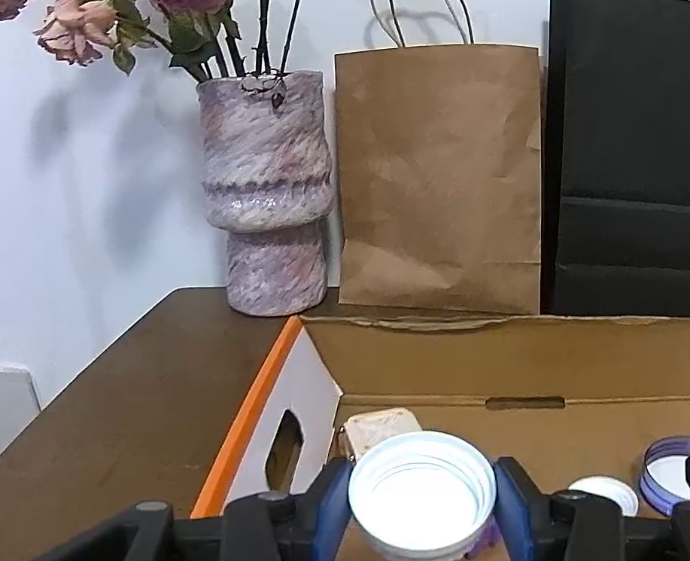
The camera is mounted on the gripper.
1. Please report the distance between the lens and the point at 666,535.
The camera is 8.5 centimeters from the point at 666,535.
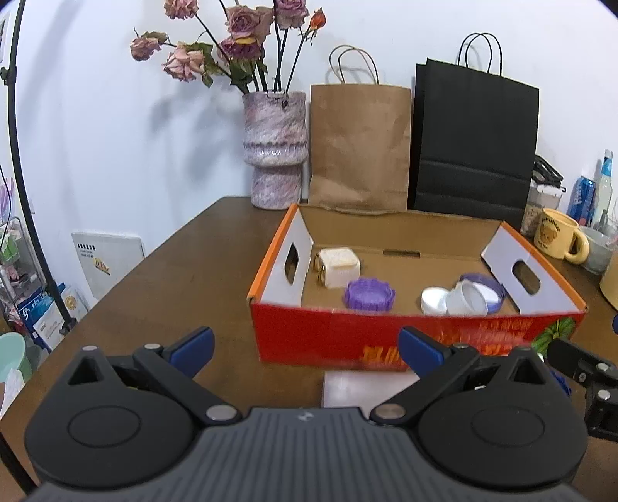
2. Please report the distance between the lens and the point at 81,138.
The camera is 69.3 centimeters from the point at 81,138.
